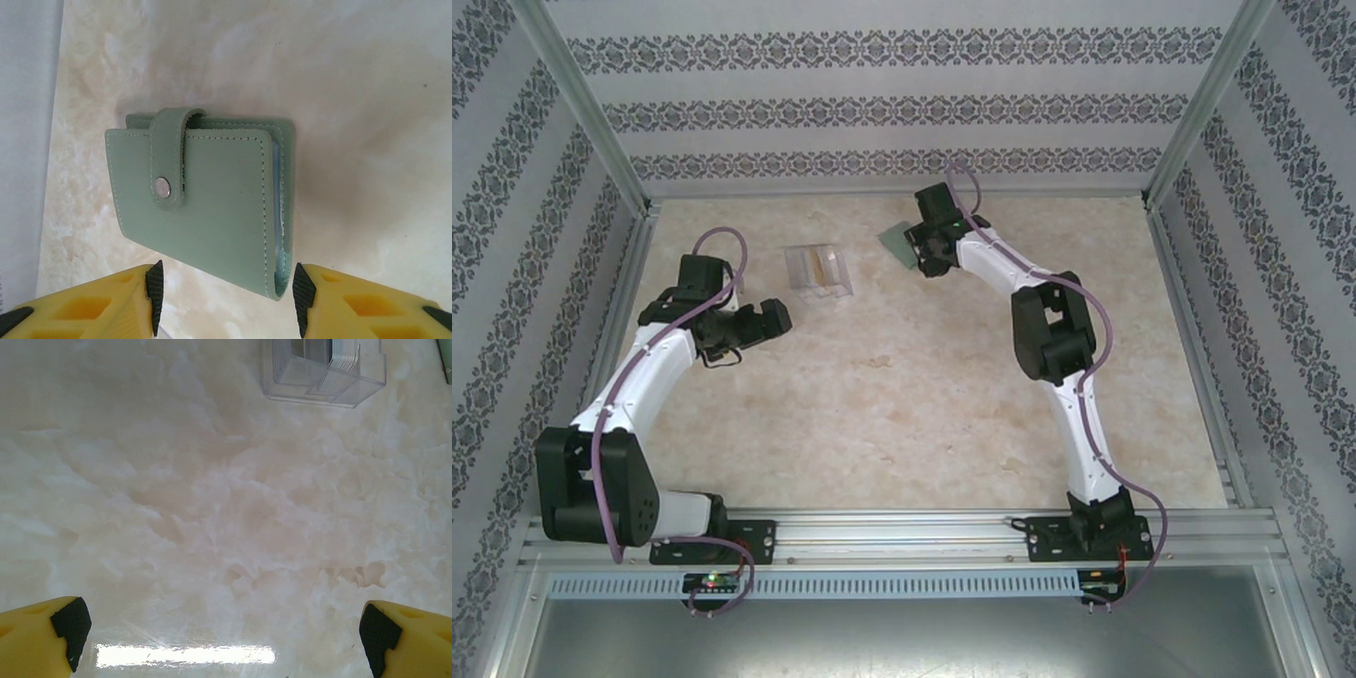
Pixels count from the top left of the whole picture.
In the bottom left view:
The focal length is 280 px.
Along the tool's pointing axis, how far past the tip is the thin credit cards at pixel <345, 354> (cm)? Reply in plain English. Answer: The forward distance from the fingertips along the tool axis to the thin credit cards at pixel <345, 354> is 12.6 cm.
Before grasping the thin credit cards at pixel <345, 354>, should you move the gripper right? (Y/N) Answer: Y.
